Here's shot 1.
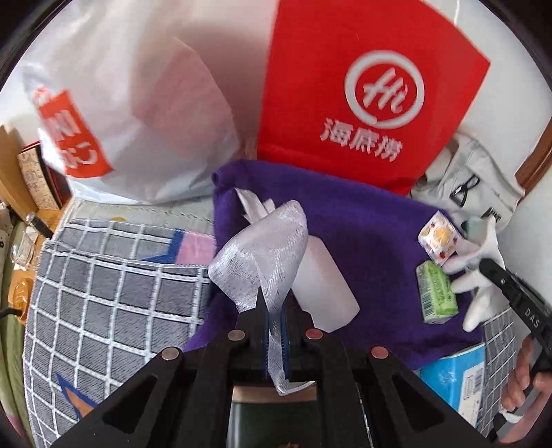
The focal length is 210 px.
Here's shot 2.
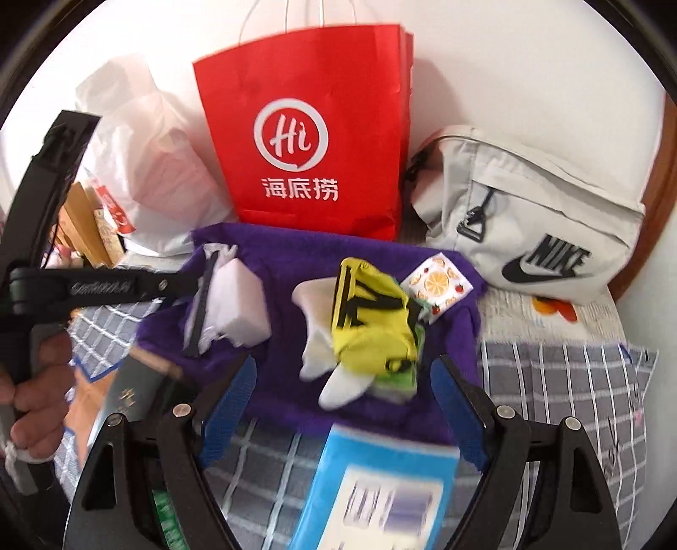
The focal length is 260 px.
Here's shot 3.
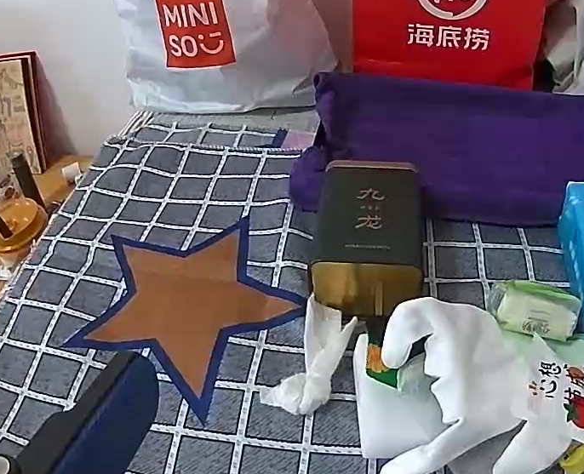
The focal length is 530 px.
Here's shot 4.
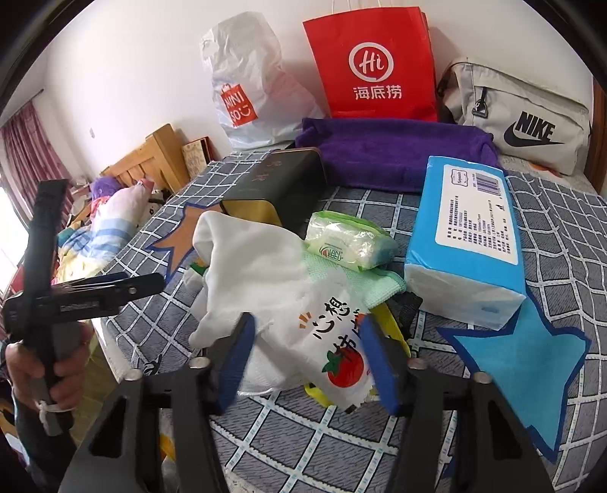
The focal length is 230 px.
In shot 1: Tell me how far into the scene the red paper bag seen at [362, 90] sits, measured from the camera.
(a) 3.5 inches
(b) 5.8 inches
(b)
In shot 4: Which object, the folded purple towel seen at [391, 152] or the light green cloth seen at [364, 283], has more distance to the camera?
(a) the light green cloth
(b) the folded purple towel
(b)
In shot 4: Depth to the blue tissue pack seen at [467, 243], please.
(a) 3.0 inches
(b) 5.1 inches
(b)
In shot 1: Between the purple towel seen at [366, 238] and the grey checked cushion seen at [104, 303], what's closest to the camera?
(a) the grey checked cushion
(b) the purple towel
(a)
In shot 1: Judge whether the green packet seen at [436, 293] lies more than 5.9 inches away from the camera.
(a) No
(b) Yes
(b)
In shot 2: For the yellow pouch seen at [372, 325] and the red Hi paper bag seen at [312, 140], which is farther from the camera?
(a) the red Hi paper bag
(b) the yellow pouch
(a)
